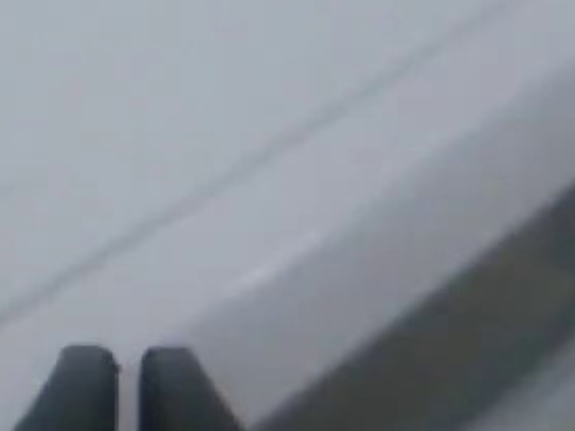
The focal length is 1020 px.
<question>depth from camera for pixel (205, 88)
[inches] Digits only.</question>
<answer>10.8</answer>
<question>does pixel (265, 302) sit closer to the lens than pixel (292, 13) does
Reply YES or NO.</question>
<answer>YES</answer>
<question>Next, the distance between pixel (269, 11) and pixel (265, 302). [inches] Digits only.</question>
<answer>3.9</answer>
